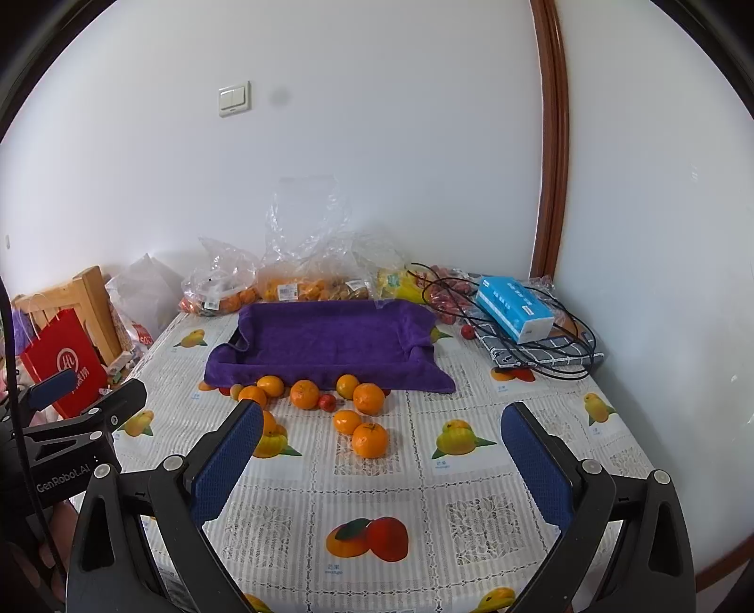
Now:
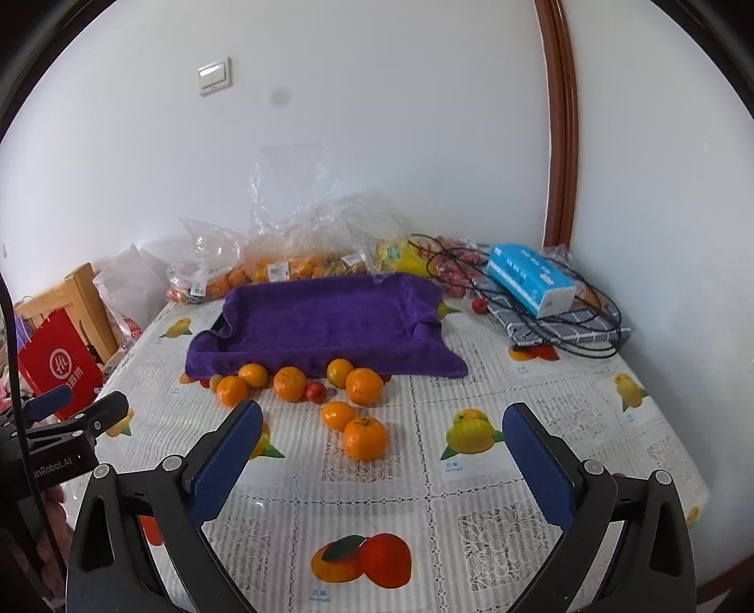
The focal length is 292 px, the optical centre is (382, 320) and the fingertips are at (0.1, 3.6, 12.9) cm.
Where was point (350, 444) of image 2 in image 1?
[359, 444]
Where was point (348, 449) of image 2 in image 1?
[357, 448]
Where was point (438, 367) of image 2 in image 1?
[430, 384]
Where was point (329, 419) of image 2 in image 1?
[340, 425]
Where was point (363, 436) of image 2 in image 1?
[370, 438]
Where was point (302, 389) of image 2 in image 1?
[316, 399]
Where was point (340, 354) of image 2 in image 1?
[347, 371]
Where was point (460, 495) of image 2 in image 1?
[447, 487]
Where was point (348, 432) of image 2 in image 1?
[357, 434]
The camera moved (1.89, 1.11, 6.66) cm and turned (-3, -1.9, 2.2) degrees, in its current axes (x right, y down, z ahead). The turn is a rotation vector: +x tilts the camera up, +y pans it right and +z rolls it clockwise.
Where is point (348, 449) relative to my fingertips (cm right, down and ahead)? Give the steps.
Same point in image 1: (357, 448)
Lens distortion: small
With the camera's turn undone = (357, 448) rotated by (3, 1.9, -2.2) degrees = (372, 431)
Parallax in x = 372 - 348 = 24 px
Pixels from centre = 372 - 382 = -10 px
Depth = (focal length * move right - pixels from centre * move ahead) / parallax = (292 * 1.89 - (-10) * 6.66) / 24 = (551.88 - (-66.6)) / 24 = 618.48 / 24 = 25.8 cm
Right of the camera: about -3.2 cm
Down from the camera: about 12.3 cm
From the fingertips = (right, down, depth) - fingertips = (-3.2, 12.3, 25.8) - (0.1, 3.6, 12.9) = (-3.3, 8.7, 12.9) cm
Would closing now pinch that exact spot? no
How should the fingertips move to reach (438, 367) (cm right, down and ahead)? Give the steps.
Same point in image 1: (430, 384)
Lens distortion: small
With the camera's turn undone = (430, 384) rotated by (3, 1.9, -2.2) degrees = (442, 366)
Parallax in x = 442 - 438 = 4 px, too small to triangulate
Estimated depth: about 35.4 cm
Right of the camera: about 6.9 cm
Down from the camera: about 5.8 cm
From the fingertips = (right, down, depth) - fingertips = (6.9, 5.8, 35.4) - (0.1, 3.6, 12.9) = (6.8, 2.2, 22.5) cm
Would closing now pinch that exact spot? no
